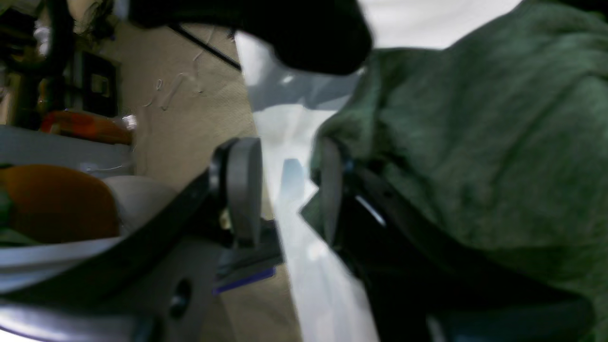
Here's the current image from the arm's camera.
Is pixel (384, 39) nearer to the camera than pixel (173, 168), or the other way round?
Pixel (384, 39)

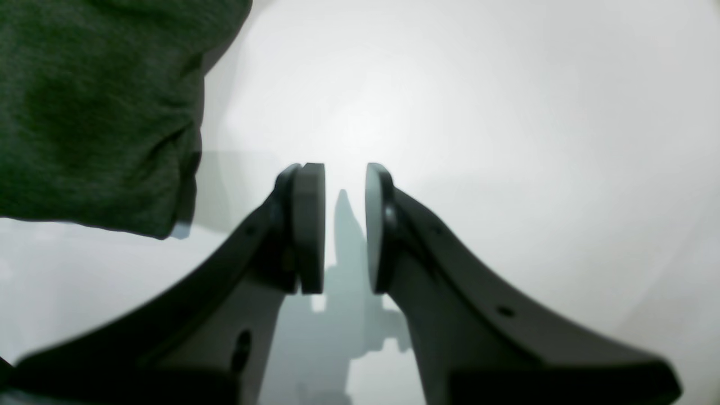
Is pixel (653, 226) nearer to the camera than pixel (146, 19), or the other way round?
Pixel (146, 19)

